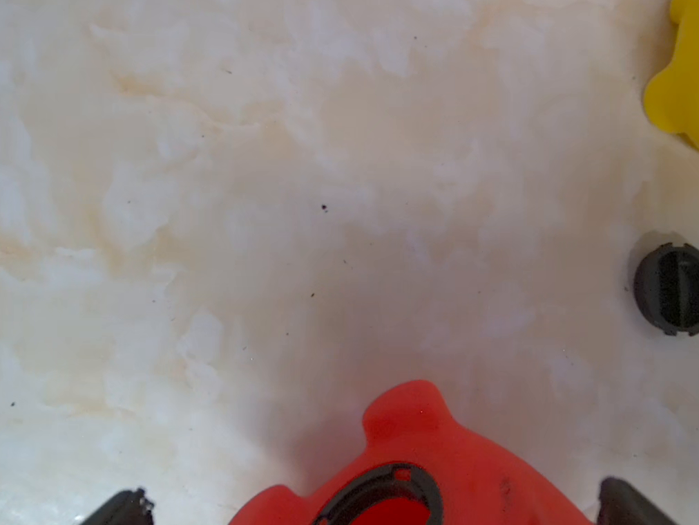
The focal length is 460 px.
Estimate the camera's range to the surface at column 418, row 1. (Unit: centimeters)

19.6

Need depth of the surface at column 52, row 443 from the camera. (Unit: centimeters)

16.6

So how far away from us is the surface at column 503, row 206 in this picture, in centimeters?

19.3

